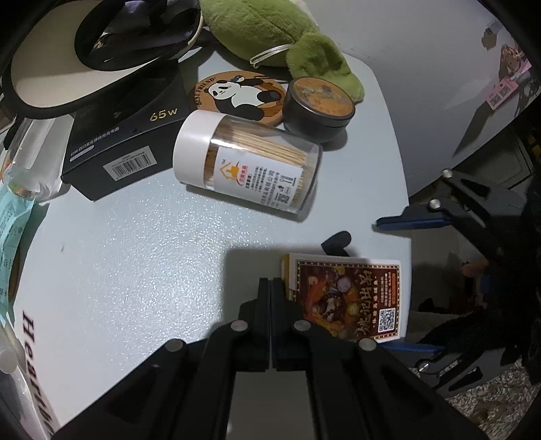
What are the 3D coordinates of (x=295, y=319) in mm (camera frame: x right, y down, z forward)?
(12, 39, 86)

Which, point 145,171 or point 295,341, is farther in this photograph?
point 145,171

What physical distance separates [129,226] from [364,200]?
0.22m

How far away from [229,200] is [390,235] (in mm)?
161

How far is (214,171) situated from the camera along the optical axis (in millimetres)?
129

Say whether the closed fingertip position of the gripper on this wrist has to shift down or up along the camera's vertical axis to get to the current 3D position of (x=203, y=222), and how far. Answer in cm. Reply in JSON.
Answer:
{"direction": "up", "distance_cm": 4.2}

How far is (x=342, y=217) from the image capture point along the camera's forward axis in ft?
0.60

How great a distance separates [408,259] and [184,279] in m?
0.22

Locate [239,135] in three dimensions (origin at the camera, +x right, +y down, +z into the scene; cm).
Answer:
(-1.9, -6.1, 12.2)

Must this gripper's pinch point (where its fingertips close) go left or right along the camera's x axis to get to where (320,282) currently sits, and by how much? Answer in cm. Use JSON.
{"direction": "right", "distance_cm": 3.7}

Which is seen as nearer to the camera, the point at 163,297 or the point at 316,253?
the point at 163,297

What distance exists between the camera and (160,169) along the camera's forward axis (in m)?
0.17

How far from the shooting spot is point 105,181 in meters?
0.14

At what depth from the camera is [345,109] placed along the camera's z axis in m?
0.16

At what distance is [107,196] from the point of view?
0.509ft

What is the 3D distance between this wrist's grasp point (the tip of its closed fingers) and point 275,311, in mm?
40

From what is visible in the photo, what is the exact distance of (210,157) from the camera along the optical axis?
0.406 feet

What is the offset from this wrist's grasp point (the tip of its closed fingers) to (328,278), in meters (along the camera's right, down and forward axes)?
(0.044, 0.000, 0.016)

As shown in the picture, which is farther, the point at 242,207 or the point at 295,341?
the point at 242,207

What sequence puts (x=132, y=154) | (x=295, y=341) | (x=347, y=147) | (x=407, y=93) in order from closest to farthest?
(x=295, y=341) → (x=132, y=154) → (x=347, y=147) → (x=407, y=93)

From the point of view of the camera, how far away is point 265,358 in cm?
6.4

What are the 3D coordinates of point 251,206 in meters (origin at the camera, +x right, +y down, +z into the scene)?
(-0.015, -0.021, 0.173)

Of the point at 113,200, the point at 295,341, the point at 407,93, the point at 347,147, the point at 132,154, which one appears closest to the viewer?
the point at 295,341

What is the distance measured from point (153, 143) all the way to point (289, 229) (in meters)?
0.13

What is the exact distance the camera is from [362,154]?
0.21 m

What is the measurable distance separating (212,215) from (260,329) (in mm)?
111

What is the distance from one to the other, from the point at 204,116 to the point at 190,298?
0.14 m
